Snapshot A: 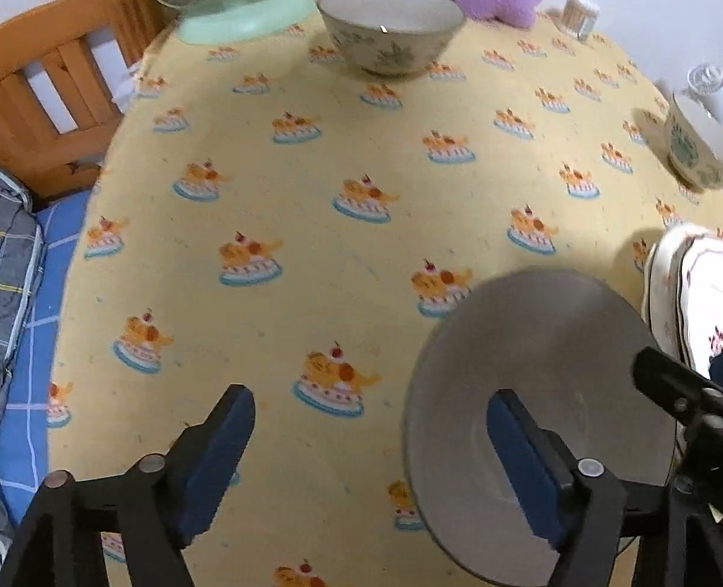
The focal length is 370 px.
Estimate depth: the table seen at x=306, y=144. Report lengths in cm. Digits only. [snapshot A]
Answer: 24.7
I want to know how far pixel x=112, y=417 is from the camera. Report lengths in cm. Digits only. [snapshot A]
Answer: 16.4
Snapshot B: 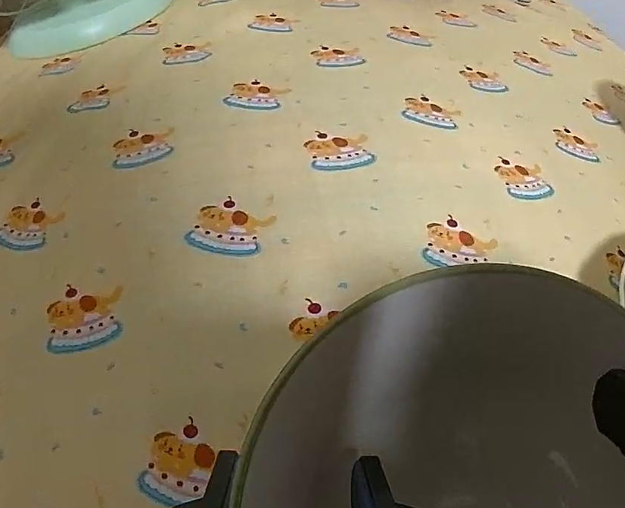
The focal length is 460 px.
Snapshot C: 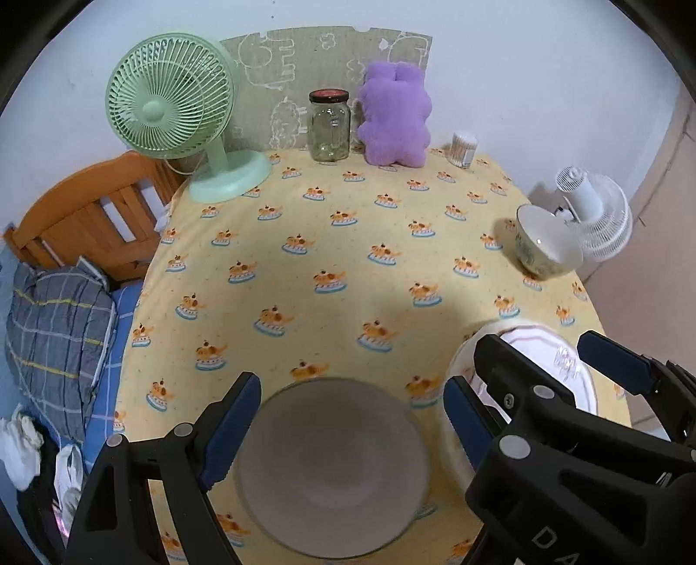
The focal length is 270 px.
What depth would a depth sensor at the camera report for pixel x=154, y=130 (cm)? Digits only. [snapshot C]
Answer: 22.8
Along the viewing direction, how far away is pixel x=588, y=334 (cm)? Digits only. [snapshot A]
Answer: 13.2
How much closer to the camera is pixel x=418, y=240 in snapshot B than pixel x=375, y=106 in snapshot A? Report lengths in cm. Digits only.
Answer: 4.1
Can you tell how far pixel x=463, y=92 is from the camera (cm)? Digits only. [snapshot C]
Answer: 41.0
